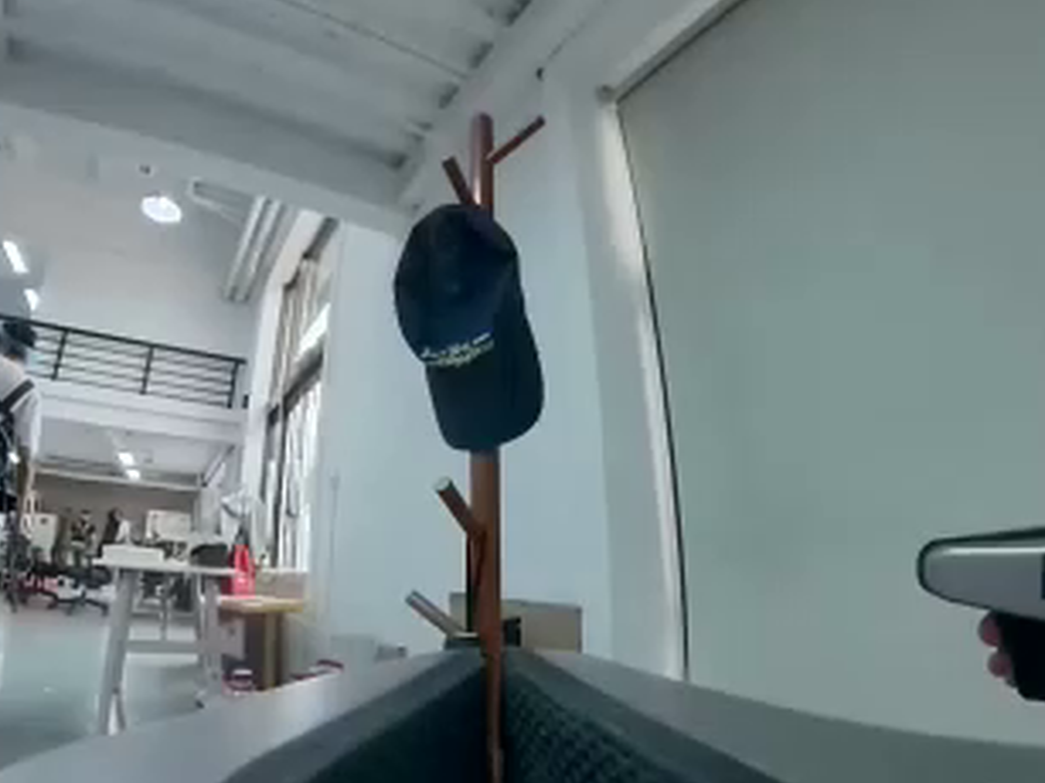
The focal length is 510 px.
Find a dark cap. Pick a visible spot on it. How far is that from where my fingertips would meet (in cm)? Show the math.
Where the fingertips would meet: at (529, 640), depth ≈ 11.0 cm
Dark cap: at (461, 284), depth ≈ 59.1 cm
Forward = object depth - fingertip depth = 59.1 - 11.0 = 48.1 cm
Right of the fingertips ≈ -4.6 cm
Down from the fingertips ≈ -19.3 cm
Distance = √(forward² + right² + down²) = √(48.1² + (-4.6)² + (-19.3)²) = 52.0 cm
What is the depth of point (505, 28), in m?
1.817
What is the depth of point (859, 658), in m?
0.868
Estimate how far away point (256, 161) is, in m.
2.139
